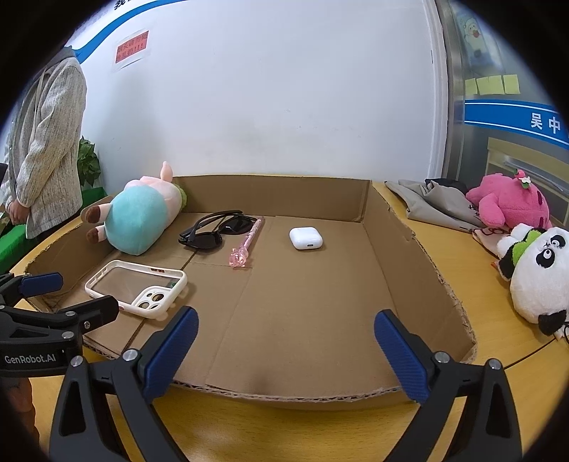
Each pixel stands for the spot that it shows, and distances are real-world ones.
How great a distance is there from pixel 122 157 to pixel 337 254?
1.137 meters

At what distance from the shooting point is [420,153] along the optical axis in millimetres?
723

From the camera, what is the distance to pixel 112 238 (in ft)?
0.790

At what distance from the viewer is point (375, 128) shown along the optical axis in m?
0.705

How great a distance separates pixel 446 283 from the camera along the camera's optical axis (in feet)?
0.416

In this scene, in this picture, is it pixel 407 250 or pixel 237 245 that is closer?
pixel 407 250

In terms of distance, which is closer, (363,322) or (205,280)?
(363,322)

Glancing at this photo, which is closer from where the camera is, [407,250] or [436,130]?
[407,250]

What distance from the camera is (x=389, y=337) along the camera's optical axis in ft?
0.286

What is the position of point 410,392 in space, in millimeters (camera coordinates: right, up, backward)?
(48, -57, -61)

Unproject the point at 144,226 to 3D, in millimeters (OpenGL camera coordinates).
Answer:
(-192, 27, -254)

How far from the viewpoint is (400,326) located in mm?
86

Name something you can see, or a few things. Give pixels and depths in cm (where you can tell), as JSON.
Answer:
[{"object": "white phone case", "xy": [137, 288], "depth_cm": 22.2}, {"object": "pink plush", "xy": [509, 203]}, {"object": "pink pen", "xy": [247, 245], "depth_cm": 30.5}, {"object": "shallow cardboard tray", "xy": [391, 227], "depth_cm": 24.6}, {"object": "green plant", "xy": [87, 165]}, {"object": "panda plush", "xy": [537, 270]}]

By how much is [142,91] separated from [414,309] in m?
1.201

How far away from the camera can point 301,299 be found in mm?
226

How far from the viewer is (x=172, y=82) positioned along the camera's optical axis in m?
0.646

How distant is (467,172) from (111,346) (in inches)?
43.97

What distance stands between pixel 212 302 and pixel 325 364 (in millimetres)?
130
